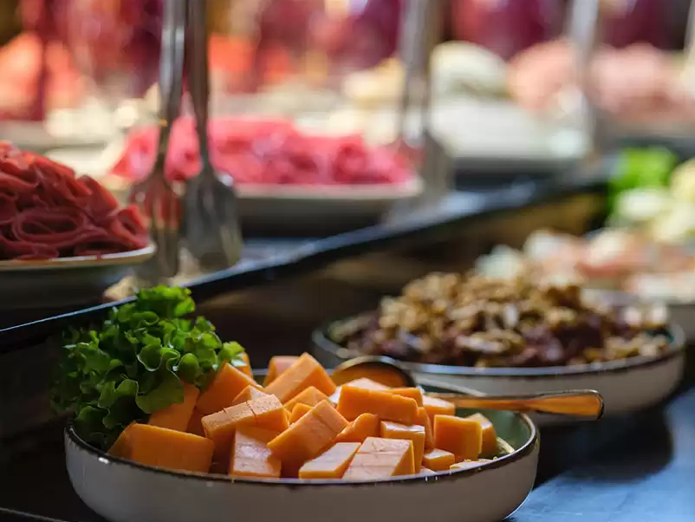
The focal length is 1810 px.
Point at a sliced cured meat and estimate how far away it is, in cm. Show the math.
Location: (265, 153)
Opposite edges: (127, 146), (405, 166)
Span in pixels = √((405 - 127)² + (166 - 146)²) = 279 px
Real span ≈ 20.8 cm
Depth = focal length · real span / span in pixels = 1810 · 20.8 / 279 = 134.9 cm
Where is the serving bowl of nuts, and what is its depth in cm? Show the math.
Location: (518, 339)
Opposite edges: (315, 331), (682, 352)
Span in pixels = √((682 - 315)² + (352 - 331)²) = 368 px
Real span ≈ 23.1 cm
Depth = focal length · real span / span in pixels = 1810 · 23.1 / 368 = 113.6 cm
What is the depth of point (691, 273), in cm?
144.4
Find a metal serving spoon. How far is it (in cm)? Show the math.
Location: (508, 403)
Opposite edges: (334, 369), (601, 411)
Span in pixels = √((601 - 334)² + (411 - 369)²) = 270 px
Real span ≈ 14.5 cm
Depth = focal length · real span / span in pixels = 1810 · 14.5 / 270 = 97.2 cm
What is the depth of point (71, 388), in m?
0.898
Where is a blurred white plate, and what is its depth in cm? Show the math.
Location: (276, 199)
Opposite edges: (48, 154), (417, 196)
Span in pixels = √((417 - 48)² + (196 - 154)²) = 371 px
Real span ≈ 26.8 cm
Depth = focal length · real span / span in pixels = 1810 · 26.8 / 371 = 130.7 cm
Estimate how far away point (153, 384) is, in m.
0.881
